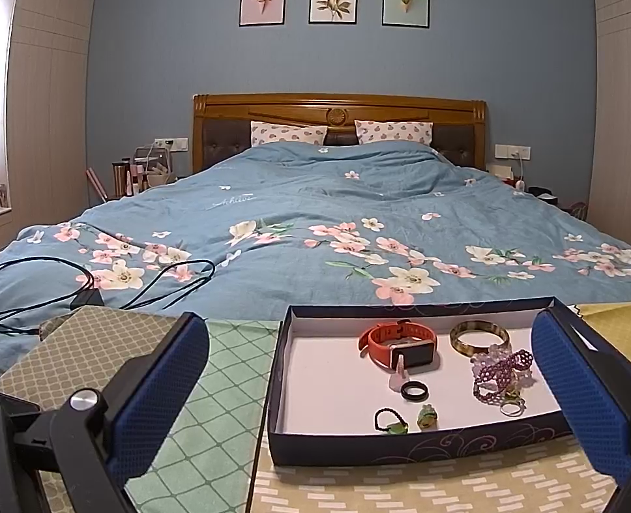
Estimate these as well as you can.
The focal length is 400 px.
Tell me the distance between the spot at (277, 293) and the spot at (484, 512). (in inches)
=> ~18.5 inches
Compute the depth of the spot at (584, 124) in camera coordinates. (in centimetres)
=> ~217.0 centimetres
